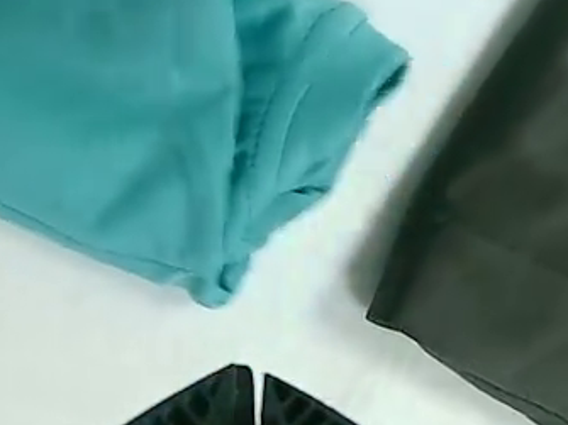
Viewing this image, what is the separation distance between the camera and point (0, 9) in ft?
0.71

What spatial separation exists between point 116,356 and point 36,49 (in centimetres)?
9.5

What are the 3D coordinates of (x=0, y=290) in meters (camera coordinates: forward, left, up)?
(0.234, 0.087, -0.024)

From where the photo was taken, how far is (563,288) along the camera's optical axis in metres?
0.24

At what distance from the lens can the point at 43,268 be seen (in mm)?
236

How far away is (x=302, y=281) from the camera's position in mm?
252

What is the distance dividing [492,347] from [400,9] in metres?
0.11

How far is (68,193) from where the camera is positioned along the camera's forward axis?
0.743 feet

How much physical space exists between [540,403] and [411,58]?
11.9 cm

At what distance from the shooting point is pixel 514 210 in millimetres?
237

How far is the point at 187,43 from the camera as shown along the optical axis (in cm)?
22.4

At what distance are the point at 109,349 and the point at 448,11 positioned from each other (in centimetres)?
15.4

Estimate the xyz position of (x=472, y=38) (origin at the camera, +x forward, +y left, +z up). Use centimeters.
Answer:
(25.6, -6.2, 5.7)

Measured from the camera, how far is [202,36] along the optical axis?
0.736 feet

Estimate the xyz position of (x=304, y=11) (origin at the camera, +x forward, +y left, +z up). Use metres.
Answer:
(0.234, -0.006, 0.059)

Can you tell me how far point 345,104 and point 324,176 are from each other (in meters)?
0.02

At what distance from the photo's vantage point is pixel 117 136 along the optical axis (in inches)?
8.88
